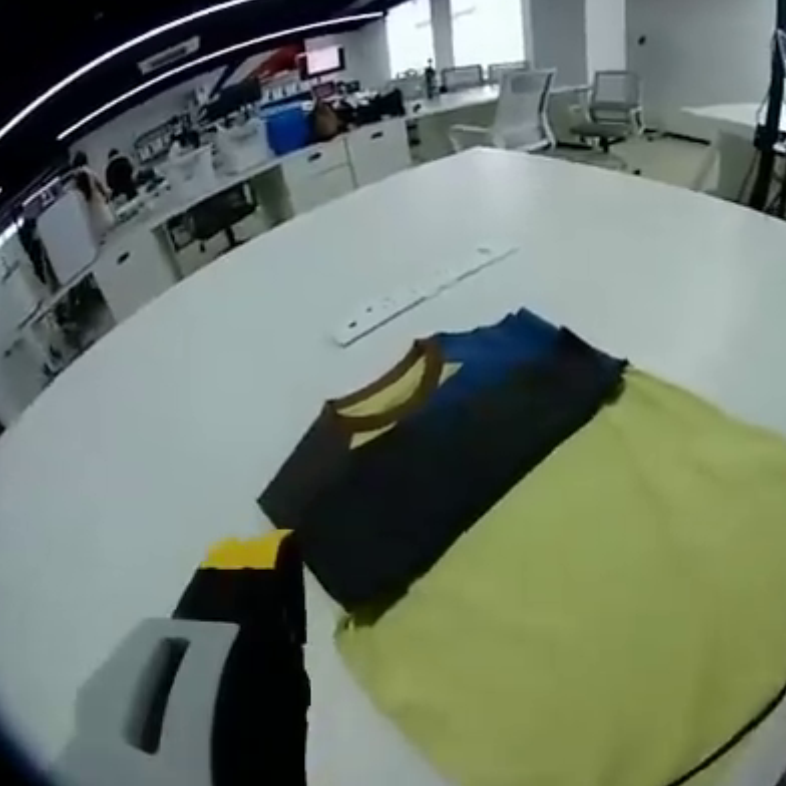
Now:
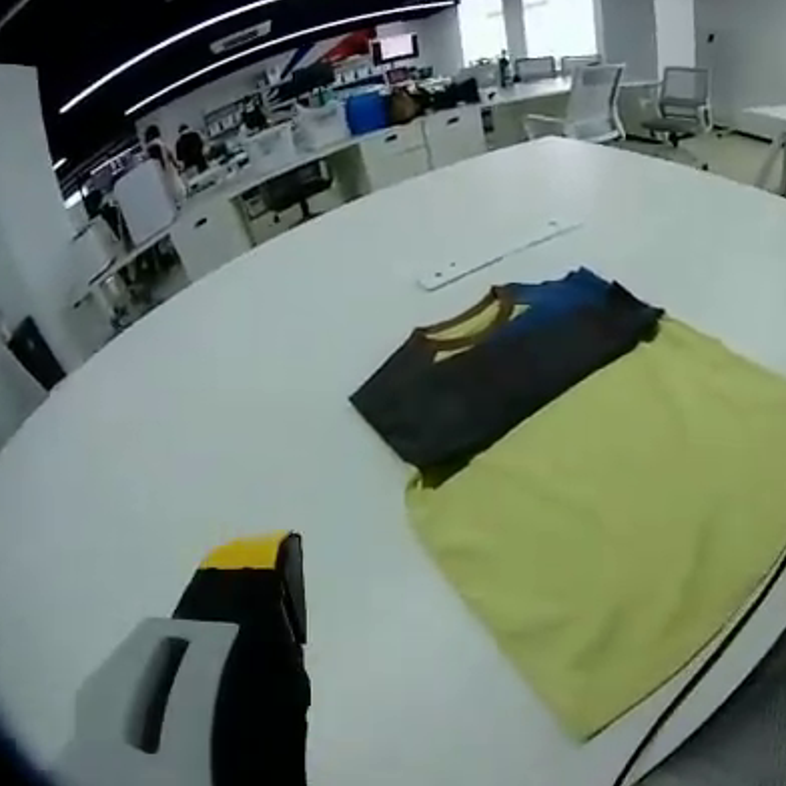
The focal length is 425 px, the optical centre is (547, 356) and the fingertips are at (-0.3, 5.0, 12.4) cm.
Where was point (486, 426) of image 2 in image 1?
[421, 538]
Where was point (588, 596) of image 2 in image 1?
[577, 751]
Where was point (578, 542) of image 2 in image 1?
[557, 686]
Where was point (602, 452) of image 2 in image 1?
[571, 564]
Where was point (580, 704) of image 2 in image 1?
out of view
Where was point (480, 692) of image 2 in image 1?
out of view
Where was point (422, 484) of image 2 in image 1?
[354, 623]
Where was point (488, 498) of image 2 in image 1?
[438, 636]
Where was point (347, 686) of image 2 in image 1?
out of view
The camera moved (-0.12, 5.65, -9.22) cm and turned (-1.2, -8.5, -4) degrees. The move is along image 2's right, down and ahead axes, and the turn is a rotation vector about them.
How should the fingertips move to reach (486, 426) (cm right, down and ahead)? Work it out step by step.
Match in image 1: (421, 538)
Lens distortion: too large to triangulate
Estimated depth ≈ 38.0 cm
Right of the camera ≈ -5.6 cm
Down from the camera ≈ 6.3 cm
From the fingertips = (right, down, depth) − fingertips = (-5.6, 6.3, 38.0) − (-0.3, 5.0, 12.4) = (-5.3, 1.3, 25.6) cm
Between the fingers? no
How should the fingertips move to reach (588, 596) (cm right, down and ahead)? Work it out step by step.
Match in image 1: (577, 751)
Lens distortion: too large to triangulate
Estimated depth ≈ 26.0 cm
Right of the camera ≈ 2.8 cm
Down from the camera ≈ 16.6 cm
From the fingertips = (right, down, depth) − fingertips = (2.8, 16.6, 26.0) − (-0.3, 5.0, 12.4) = (3.1, 11.6, 13.6) cm
Between the fingers? no
